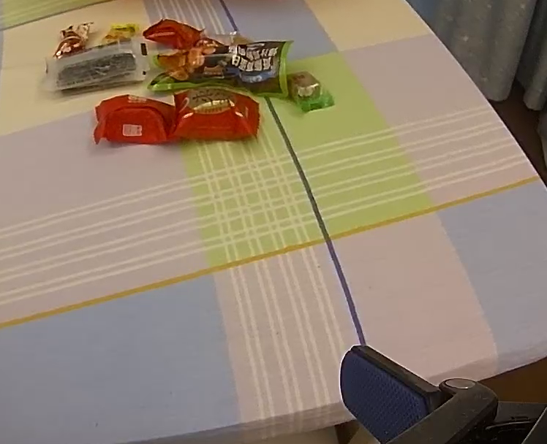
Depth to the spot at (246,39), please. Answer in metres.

approximately 0.436 meters

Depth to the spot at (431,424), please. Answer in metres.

approximately 0.081 meters

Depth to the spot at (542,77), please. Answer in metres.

approximately 1.399 meters

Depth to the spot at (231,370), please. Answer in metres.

approximately 0.287 meters

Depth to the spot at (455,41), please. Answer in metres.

approximately 1.434 meters

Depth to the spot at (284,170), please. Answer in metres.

approximately 0.371 meters

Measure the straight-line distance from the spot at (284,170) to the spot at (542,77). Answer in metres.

approximately 1.339 meters

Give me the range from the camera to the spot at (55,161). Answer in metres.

approximately 0.381 meters

